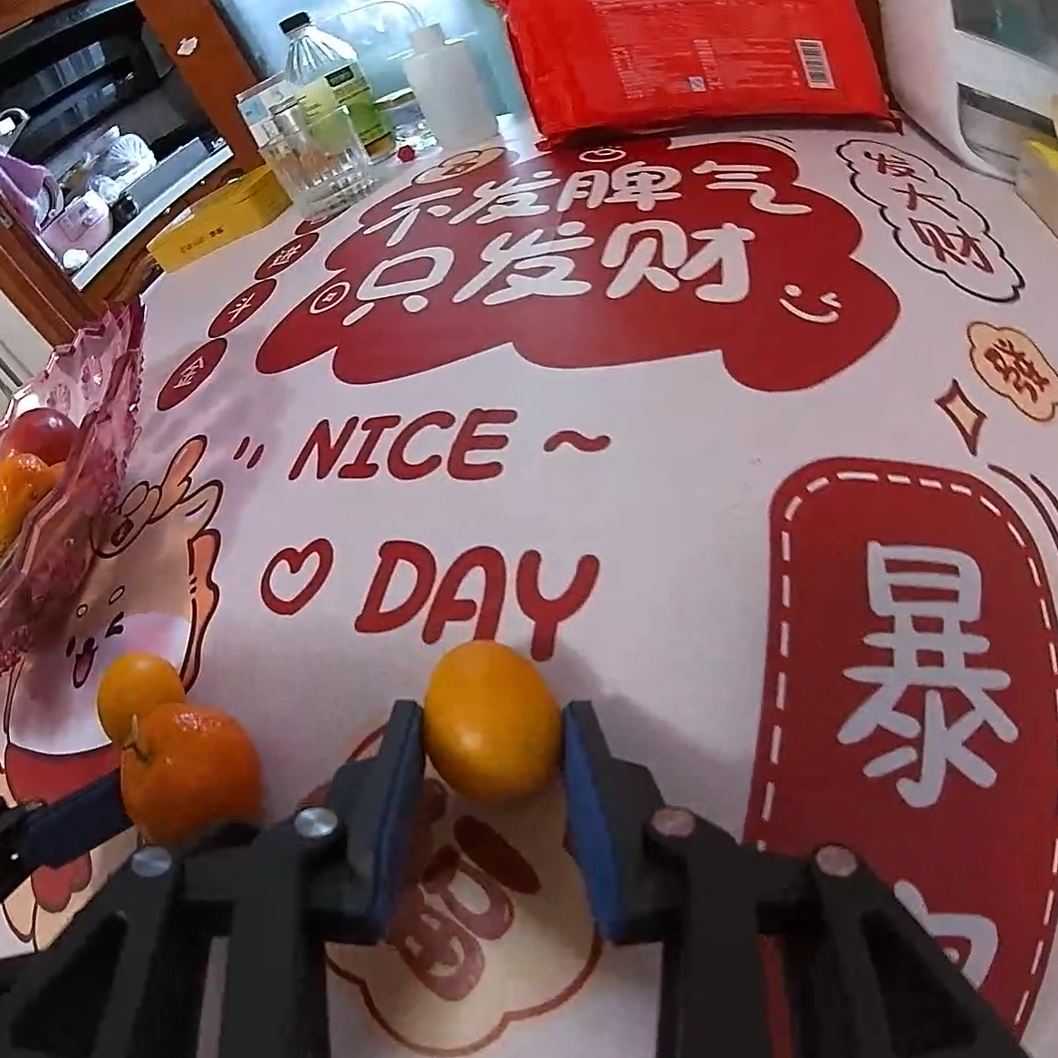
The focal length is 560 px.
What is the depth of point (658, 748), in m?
0.12
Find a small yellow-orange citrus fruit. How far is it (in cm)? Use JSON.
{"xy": [495, 720], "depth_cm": 10.8}
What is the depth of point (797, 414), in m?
0.15
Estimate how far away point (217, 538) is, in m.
0.21
